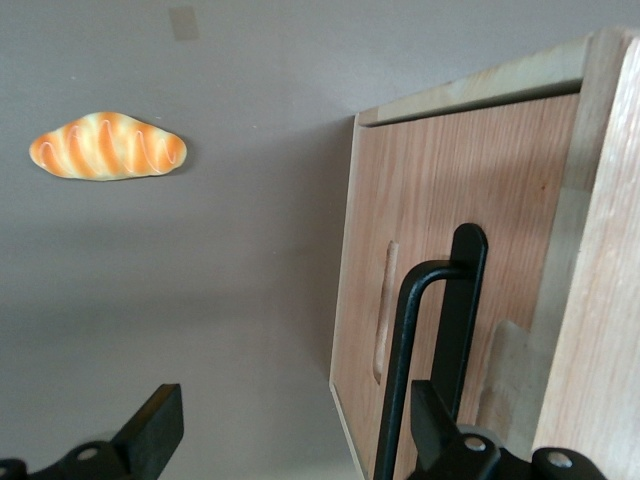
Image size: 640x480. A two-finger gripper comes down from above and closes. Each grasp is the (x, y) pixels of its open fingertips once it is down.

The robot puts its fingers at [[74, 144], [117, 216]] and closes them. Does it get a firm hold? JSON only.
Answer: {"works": false, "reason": "finger_hits_object"}

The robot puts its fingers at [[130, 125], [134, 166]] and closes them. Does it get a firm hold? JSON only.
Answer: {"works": false, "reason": "too_narrow"}

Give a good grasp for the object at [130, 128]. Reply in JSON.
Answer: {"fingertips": [[106, 102], [121, 189]]}

